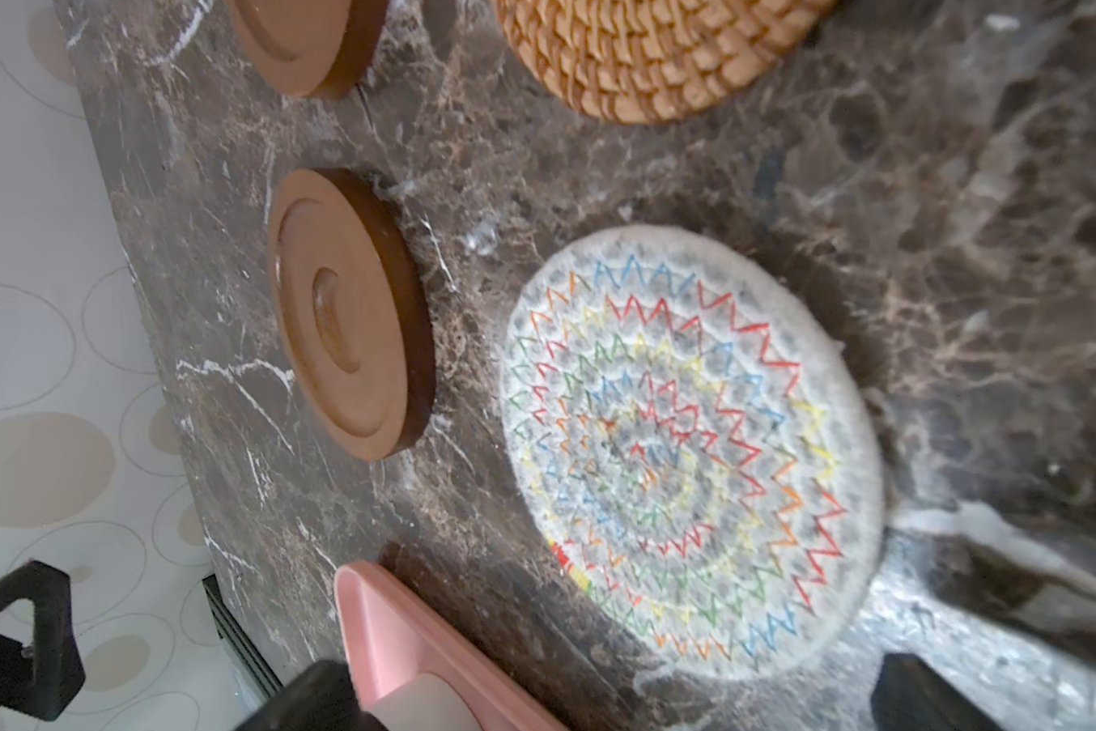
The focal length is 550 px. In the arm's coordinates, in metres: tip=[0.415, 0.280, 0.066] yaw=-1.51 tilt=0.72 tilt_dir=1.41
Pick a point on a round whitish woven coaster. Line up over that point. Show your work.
Round whitish woven coaster: at (690, 435)
Going straight down, the gripper lands at: (730, 563)
Offset right in the picture ≈ -0.012 m
Offset up in the picture ≈ 0.026 m
Picture right, in the arm's axes = (cos(yaw), sin(yaw)) = (cos(-1.51), sin(-1.51)) = (0.061, -0.998)
Picture up, in the arm's axes = (-sin(yaw), cos(yaw)) = (0.998, 0.061)
Move = offset right × picture right + offset up × picture up = -0.012 × (0.061, -0.998) + 0.026 × (0.998, 0.061) = (0.025, 0.014) m
New position = tip + move = (0.415, 0.280) + (0.025, 0.014) = (0.440, 0.294) m
Length of the move = √(0.025² + 0.014²) = 0.029 m
Already lined up (within 0.02 m)? 0.029 ≥ 0.02, so no
